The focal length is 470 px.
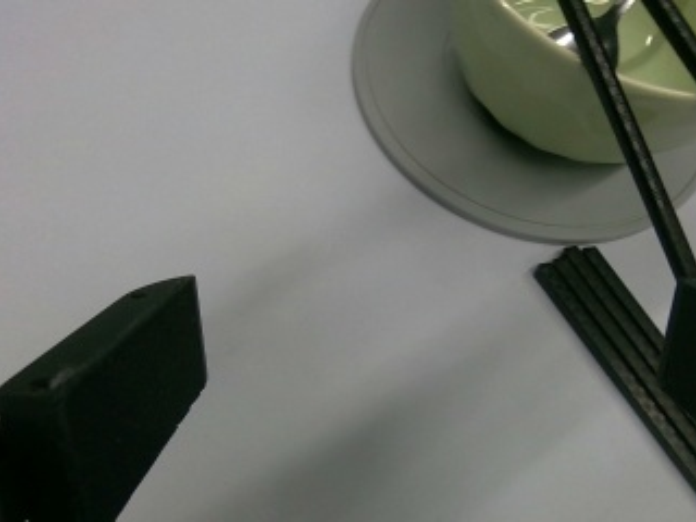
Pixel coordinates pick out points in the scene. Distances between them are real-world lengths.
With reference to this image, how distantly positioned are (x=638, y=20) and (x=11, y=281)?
0.254 meters

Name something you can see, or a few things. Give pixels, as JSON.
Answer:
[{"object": "bowl", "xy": [634, 98]}, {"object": "rods", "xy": [629, 153]}]

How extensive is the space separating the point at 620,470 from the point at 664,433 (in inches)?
0.75

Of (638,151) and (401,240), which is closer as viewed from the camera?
(638,151)

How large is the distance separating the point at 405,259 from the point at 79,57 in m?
0.155

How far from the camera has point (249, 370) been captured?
0.502ft

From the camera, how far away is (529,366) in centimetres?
15.4

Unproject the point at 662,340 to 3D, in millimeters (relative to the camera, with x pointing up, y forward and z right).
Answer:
(-28, 153, 109)

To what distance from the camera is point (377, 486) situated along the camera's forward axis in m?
0.141

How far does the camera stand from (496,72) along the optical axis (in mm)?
141

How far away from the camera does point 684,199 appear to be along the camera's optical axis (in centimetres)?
17.5

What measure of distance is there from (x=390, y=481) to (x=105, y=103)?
173mm

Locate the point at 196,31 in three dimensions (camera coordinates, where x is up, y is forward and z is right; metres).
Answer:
(0.097, 0.205, -0.063)

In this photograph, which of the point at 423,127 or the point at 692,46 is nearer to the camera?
the point at 692,46

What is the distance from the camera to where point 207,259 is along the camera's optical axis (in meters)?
0.167

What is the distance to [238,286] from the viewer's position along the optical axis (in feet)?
0.536

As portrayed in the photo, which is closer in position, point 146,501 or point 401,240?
point 146,501

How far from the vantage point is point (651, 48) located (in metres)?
0.185
